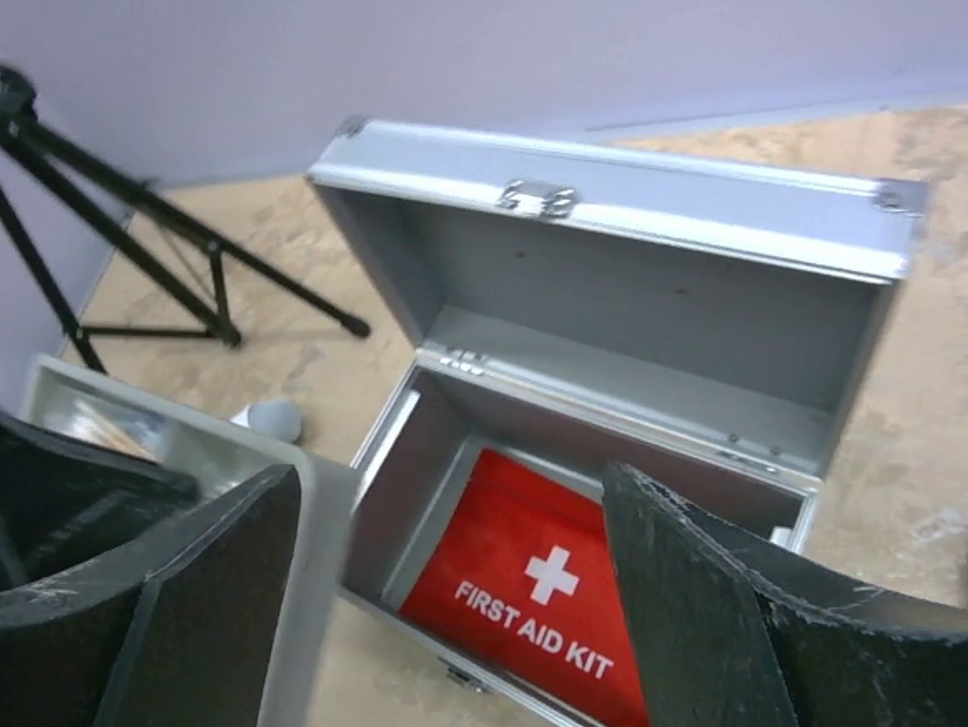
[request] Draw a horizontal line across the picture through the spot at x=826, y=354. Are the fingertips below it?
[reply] yes
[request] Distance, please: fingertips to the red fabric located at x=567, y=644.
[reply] 0.293m
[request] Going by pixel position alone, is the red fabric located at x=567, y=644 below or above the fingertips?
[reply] below
